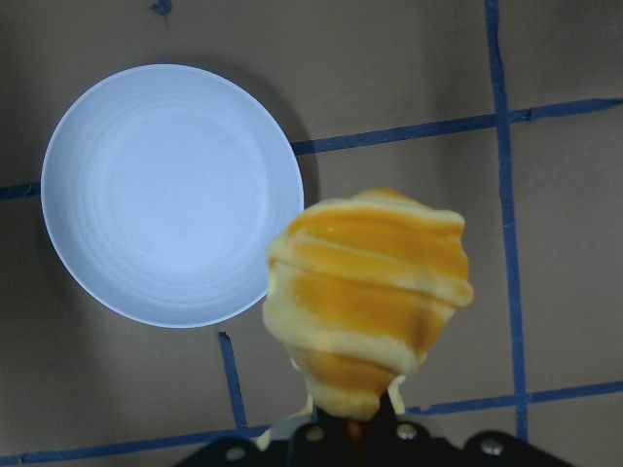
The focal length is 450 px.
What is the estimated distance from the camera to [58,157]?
0.341 meters

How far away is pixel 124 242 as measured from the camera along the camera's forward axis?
36.9 cm

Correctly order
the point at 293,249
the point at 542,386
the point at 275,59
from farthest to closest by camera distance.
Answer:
the point at 542,386 → the point at 275,59 → the point at 293,249

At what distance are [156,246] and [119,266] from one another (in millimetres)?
34

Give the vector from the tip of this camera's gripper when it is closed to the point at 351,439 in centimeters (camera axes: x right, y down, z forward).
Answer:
(-0.2, -0.5, -4.0)

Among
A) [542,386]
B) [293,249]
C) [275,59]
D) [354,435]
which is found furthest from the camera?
[542,386]

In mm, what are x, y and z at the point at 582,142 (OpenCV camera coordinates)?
(209, -69, 354)

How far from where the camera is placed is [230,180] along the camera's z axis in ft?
1.183

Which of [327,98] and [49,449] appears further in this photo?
[49,449]

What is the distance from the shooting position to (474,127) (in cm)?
35.3

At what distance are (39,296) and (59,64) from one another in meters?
0.192

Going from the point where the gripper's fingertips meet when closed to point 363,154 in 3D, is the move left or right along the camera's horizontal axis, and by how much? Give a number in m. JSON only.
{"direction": "right", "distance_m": 0.026}

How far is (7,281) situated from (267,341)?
0.743ft

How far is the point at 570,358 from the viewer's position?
38.5cm

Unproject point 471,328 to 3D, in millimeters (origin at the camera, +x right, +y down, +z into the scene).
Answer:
(131, 83, 382)

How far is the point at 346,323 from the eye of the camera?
0.133m

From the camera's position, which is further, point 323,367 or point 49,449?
point 49,449

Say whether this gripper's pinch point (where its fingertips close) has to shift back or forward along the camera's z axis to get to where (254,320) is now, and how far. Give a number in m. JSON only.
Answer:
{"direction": "forward", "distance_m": 0.224}

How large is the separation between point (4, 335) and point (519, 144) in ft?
1.514

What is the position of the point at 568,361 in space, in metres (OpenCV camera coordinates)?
(0.216, 0.113, 0.386)

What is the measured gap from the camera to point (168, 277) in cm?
37.4

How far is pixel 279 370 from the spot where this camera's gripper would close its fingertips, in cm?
24.3

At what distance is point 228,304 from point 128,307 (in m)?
0.080

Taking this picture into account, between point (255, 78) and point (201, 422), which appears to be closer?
point (255, 78)

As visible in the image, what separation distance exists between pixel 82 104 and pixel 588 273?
0.421 metres

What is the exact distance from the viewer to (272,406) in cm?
39.7

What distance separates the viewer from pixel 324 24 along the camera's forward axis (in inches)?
13.47
